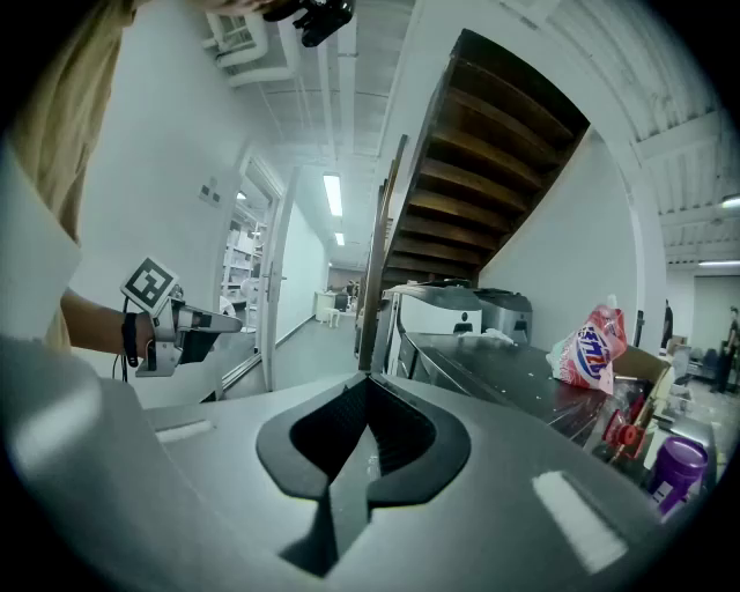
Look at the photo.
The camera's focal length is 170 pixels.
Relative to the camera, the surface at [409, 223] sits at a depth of 1.58m.
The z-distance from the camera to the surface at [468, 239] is 1.67m.
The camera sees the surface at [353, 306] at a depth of 4.57m.
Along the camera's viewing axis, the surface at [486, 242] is 1.69m out.
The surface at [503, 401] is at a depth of 0.24m.
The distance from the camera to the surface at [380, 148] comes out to 1.41m.
